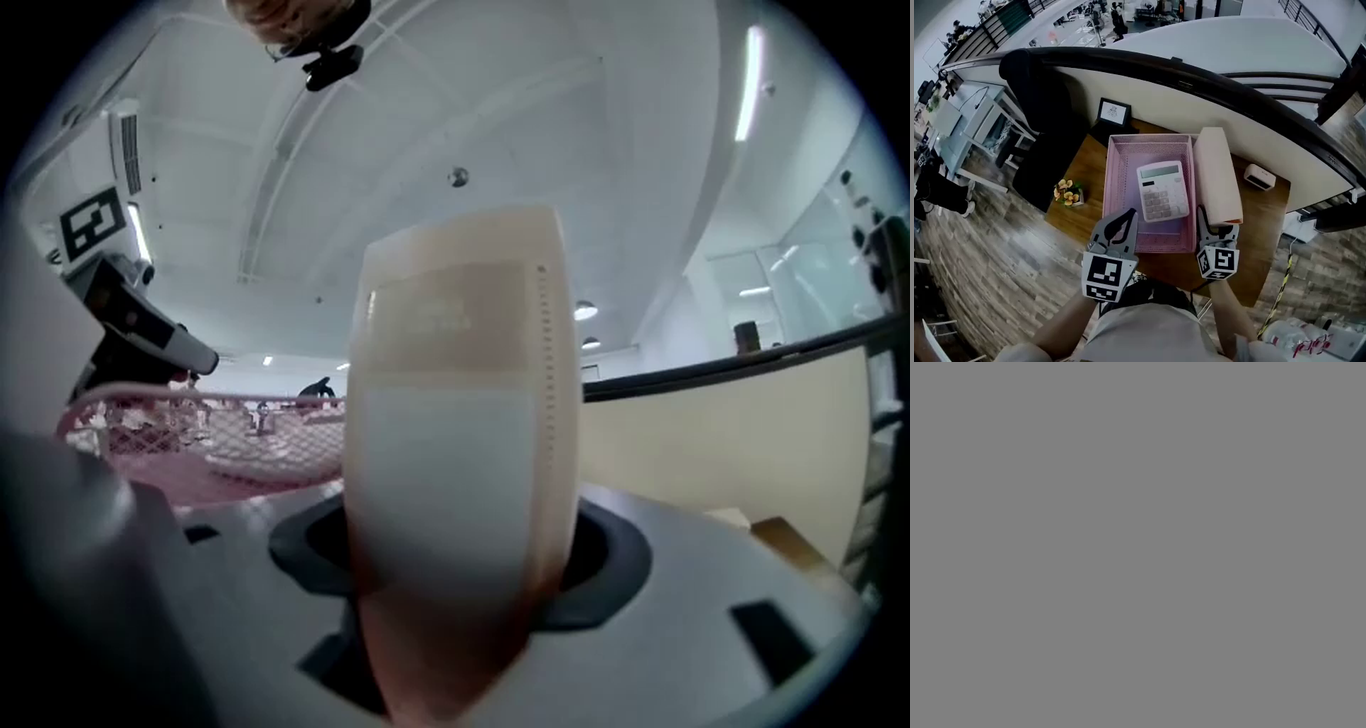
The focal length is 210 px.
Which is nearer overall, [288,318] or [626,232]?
[626,232]

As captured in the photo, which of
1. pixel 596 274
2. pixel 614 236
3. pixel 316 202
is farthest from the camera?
pixel 596 274

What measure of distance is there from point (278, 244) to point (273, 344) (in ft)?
6.488

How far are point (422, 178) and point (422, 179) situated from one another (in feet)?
0.070

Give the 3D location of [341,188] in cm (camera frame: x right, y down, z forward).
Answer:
(-140.5, -219.5, 200.7)

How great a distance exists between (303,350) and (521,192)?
472.0 centimetres

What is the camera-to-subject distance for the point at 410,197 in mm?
2325

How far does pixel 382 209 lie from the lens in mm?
2452

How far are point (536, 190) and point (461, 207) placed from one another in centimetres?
104.7

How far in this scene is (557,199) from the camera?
2.400 metres

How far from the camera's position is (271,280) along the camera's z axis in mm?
3236

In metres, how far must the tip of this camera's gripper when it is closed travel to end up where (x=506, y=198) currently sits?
3.369

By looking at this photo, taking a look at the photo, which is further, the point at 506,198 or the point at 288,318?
the point at 288,318

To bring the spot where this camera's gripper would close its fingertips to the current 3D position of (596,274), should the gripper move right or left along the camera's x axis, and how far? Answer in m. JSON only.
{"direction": "right", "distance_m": 2.981}

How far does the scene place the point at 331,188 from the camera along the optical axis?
6.437 feet

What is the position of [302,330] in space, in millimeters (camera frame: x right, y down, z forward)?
(-3124, -731, 3789)

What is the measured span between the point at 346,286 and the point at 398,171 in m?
2.684

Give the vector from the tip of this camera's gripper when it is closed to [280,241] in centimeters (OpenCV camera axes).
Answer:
(-266.8, -197.2, 235.1)

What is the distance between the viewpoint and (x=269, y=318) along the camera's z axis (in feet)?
10.967

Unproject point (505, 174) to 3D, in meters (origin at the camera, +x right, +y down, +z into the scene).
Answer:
(0.604, -2.359, 2.077)

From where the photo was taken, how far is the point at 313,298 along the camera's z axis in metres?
3.815

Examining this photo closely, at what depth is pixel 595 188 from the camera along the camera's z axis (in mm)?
2114

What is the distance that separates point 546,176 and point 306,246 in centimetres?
363.0

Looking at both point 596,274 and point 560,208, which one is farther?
point 596,274

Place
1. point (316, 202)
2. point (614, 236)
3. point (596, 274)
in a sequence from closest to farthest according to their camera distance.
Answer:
point (316, 202), point (614, 236), point (596, 274)

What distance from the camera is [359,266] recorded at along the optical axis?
3.536 metres
